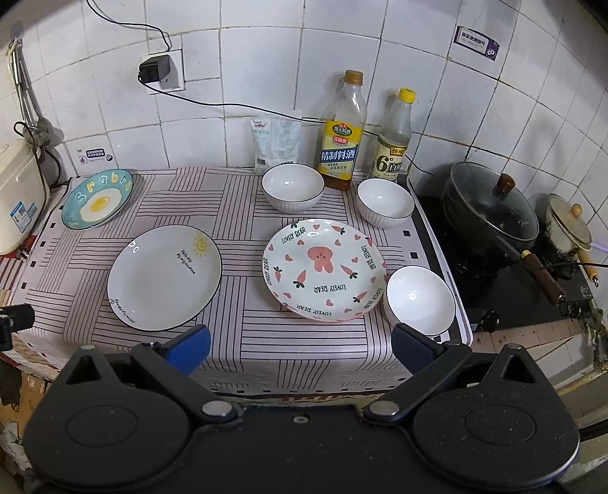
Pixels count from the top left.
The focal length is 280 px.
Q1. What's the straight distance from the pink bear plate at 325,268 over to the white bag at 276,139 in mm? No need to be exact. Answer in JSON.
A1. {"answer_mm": 288}

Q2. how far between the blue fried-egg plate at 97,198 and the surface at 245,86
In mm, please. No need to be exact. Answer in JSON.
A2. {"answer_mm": 433}

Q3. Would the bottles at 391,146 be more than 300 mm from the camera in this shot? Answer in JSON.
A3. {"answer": true}

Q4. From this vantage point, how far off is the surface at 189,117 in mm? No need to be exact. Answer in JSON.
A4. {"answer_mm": 526}

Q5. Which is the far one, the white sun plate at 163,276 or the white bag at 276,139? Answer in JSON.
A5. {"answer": "white bag"}

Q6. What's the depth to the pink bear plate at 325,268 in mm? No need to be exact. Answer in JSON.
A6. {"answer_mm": 479}

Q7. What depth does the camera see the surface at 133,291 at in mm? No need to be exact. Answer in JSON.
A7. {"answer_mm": 416}

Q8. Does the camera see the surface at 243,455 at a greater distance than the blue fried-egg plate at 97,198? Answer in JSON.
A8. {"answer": false}

